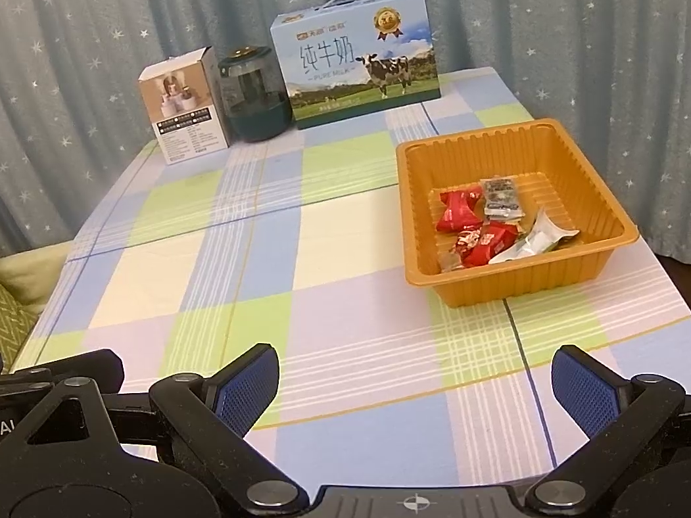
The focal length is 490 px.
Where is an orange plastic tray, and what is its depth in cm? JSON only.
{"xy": [553, 175], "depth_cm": 61.0}
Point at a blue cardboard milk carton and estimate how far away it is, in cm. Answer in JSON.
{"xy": [356, 53], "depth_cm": 82.5}
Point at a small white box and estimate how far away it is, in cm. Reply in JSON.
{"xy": [173, 89], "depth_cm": 79.7}
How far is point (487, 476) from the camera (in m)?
0.331
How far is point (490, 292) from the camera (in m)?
0.458
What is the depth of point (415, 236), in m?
0.474
